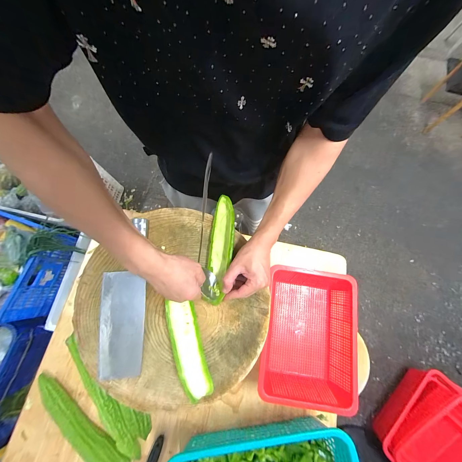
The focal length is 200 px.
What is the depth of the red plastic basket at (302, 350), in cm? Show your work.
Edge pixels: (307, 270), (307, 408)
Physical size: about 36.0 cm
Size in pixels = 408 - 270 = 138 px
Depth = focal length * physical size / size in pixels = 200 * 36.0 / 138 = 52.2 cm
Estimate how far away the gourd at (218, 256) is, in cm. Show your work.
Edge pixels: (229, 198), (211, 304)
Physical size: about 23.6 cm
Size in pixels = sqrt((229 - 211)^2 + (304 - 198)^2) = 108 px
Depth = focal length * physical size / size in pixels = 200 * 23.6 / 108 = 43.7 cm
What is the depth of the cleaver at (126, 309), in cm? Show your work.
Edge pixels: (132, 219), (125, 379)
Physical size: about 34.4 cm
Size in pixels = sqrt((132 - 125)^2 + (379 - 219)^2) = 160 px
Depth = focal length * physical size / size in pixels = 200 * 34.4 / 160 = 43.0 cm
